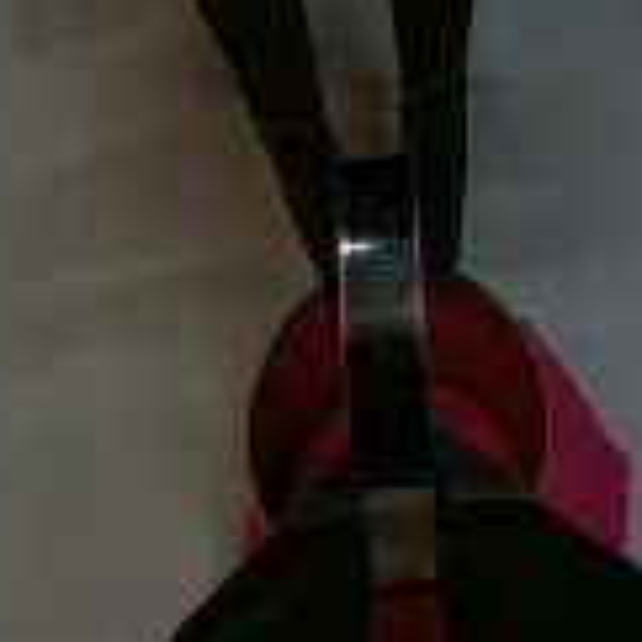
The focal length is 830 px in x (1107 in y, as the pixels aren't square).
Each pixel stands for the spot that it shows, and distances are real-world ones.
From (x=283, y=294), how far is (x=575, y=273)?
0.073 metres

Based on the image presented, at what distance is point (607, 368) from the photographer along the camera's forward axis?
0.192m

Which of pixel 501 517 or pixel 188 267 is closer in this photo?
pixel 501 517

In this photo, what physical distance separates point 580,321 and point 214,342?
0.293 feet

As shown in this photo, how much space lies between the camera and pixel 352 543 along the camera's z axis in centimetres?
11.0

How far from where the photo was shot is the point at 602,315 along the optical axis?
0.647 feet

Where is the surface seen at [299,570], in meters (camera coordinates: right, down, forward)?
(-0.003, 0.023, 0.102)

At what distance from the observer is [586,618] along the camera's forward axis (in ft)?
0.283

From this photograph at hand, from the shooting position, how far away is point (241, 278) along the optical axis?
0.216 metres

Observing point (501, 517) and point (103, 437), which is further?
point (103, 437)

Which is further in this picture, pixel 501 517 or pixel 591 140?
pixel 591 140

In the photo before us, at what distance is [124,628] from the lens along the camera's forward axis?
18.1 centimetres

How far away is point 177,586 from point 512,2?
152 mm

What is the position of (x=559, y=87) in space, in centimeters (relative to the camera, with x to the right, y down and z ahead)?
(6.4, -4.7, 22.5)

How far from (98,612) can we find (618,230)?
0.141m

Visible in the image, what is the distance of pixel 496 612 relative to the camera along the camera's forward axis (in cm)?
9.1

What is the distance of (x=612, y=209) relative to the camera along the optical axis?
0.683 ft

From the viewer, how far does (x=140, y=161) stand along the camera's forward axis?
0.232 metres

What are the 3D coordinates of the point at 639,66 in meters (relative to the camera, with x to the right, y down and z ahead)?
(0.086, -0.051, 0.225)

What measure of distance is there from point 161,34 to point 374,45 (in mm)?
63

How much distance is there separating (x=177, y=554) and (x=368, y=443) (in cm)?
8.2
